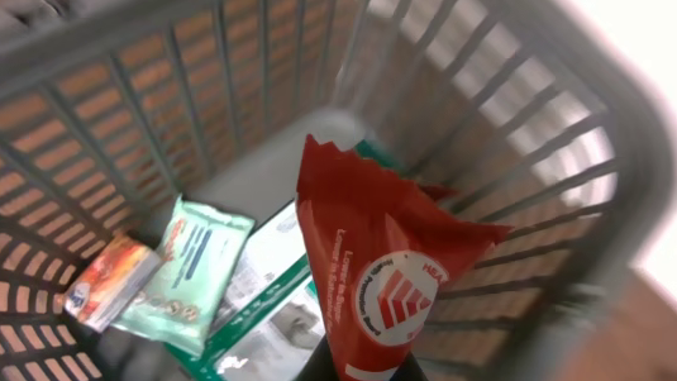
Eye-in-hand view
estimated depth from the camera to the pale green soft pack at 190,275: 0.379 metres.
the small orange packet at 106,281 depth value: 0.339 metres.
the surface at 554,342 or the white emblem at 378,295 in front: The white emblem at 378,295.
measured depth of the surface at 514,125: 0.332 metres.
